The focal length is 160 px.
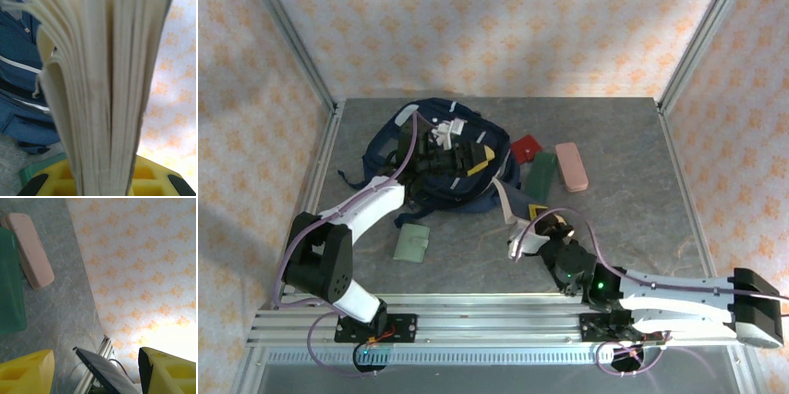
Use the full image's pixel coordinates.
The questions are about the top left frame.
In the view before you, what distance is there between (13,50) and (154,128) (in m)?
0.557

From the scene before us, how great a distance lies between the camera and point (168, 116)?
2.034 ft

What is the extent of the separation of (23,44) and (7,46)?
0.051 meters

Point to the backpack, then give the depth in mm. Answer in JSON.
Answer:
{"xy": [7, 81], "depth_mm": 293}

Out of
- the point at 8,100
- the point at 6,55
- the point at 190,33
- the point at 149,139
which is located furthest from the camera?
the point at 149,139

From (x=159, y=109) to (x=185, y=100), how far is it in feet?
0.341

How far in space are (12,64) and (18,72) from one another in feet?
0.064

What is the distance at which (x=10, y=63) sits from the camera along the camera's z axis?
0.320 m

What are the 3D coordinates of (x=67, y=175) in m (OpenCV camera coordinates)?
(-0.012, 0.031, 0.065)

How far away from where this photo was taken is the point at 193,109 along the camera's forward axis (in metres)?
0.586

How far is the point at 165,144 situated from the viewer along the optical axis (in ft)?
2.097

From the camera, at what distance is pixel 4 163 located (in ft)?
0.924

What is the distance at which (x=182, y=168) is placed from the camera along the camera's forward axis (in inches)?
24.85

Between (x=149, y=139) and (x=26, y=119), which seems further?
(x=149, y=139)

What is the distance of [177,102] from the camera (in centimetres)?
60.1

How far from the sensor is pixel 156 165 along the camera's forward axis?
0.226 feet

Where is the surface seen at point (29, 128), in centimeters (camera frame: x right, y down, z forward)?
(-12.0, 5.4, 28.6)

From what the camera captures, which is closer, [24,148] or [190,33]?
[24,148]
